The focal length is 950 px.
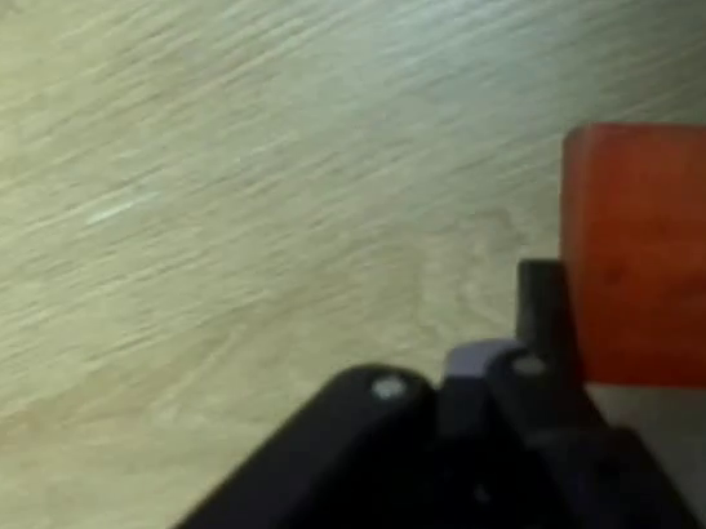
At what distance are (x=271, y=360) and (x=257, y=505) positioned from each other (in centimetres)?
16.8

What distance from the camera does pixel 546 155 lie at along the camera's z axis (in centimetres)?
24.3

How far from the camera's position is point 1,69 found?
274mm

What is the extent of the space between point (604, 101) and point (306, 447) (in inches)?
6.28

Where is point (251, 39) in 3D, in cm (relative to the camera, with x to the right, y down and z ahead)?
(-2.7, -6.0, 25.6)

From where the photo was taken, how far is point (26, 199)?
276 millimetres

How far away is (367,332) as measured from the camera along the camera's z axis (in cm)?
26.0

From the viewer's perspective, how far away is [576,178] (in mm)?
153

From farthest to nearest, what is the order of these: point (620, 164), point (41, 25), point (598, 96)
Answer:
point (41, 25)
point (598, 96)
point (620, 164)

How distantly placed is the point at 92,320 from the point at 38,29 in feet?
0.27

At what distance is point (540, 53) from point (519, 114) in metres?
0.02

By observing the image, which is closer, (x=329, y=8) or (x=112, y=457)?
(x=329, y=8)

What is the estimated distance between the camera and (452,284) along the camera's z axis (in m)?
0.25

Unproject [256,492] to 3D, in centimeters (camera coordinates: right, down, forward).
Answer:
(-1.0, 2.4, 10.2)

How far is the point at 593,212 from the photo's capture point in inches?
5.76

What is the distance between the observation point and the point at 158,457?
0.914 feet

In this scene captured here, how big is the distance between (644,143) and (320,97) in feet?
0.41

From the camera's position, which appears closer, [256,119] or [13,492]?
[256,119]

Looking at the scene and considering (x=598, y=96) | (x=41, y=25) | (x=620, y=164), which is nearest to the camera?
(x=620, y=164)

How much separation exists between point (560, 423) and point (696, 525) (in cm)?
2.5

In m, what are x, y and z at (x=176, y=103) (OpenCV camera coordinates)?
(-0.047, -0.043, 0.263)

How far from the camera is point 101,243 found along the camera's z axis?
0.27 m

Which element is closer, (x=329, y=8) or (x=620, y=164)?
(x=620, y=164)
